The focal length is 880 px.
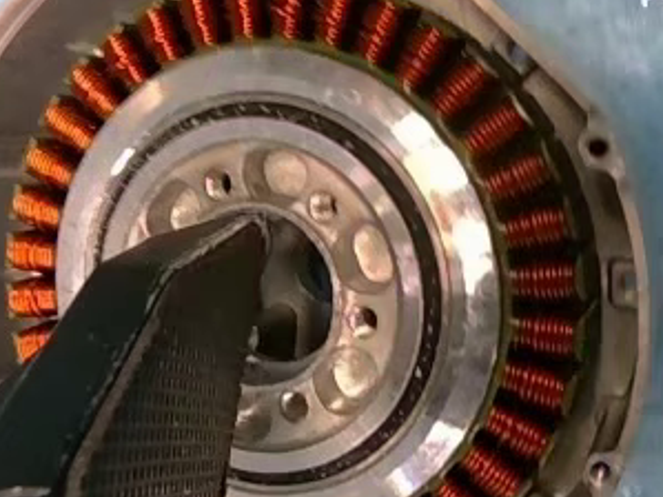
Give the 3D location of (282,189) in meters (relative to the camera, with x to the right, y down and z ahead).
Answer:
(-0.006, -0.007, 0.105)

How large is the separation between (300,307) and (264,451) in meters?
0.018

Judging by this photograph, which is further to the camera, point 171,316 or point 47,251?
point 47,251

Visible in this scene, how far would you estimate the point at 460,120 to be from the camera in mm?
100

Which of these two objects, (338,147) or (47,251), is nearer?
(338,147)

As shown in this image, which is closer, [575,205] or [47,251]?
[575,205]

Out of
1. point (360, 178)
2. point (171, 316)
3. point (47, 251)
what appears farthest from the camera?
point (47, 251)

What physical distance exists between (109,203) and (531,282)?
0.052 metres

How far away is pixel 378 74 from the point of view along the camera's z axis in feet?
0.333

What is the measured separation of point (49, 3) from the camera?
0.114 metres

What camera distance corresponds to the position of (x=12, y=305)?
12.6 centimetres

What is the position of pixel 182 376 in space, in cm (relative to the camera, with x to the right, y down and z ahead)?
(-1.3, 1.1, 8.3)

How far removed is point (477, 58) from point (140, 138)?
1.63 inches

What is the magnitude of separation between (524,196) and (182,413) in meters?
0.044

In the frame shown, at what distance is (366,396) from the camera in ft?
0.350

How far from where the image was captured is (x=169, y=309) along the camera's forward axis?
0.080 m

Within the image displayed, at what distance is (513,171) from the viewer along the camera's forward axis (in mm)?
99

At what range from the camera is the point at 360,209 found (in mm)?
104

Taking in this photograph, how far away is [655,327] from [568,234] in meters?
0.028

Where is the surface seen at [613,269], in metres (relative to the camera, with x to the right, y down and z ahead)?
(0.033, 0.003, 0.099)

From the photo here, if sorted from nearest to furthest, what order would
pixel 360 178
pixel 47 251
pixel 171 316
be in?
pixel 171 316 → pixel 360 178 → pixel 47 251

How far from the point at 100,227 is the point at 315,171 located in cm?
2.8

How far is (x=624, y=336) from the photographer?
3.94 inches
